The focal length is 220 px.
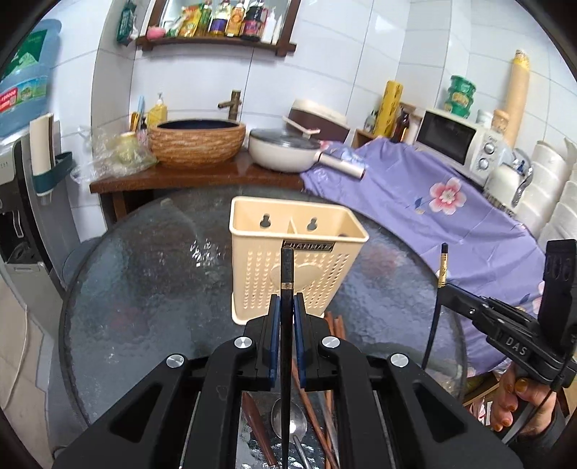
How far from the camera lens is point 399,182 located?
0.84m

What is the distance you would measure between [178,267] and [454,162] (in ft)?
3.44

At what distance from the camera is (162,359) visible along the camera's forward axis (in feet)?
0.70

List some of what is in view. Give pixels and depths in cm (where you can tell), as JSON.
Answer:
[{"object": "bench", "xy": [150, 288], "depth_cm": 29.3}, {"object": "beige holder", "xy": [299, 259]}]

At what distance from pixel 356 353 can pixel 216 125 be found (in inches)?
40.11

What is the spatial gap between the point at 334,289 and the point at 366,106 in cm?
127.3

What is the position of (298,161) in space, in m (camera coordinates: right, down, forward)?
(0.037, -0.287, 0.745)

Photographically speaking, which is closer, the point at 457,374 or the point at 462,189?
the point at 457,374

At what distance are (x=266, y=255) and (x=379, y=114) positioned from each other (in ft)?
3.96

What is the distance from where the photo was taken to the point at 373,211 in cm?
74.3

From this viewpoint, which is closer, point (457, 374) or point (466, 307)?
point (466, 307)

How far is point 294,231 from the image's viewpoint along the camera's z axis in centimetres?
26.5

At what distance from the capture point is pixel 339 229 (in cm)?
27.6

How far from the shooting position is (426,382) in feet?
0.16

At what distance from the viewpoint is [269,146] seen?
70.1 cm

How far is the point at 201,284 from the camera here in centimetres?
32.6

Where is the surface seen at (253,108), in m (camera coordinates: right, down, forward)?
(-0.174, -0.669, 0.951)

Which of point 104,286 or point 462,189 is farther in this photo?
point 462,189
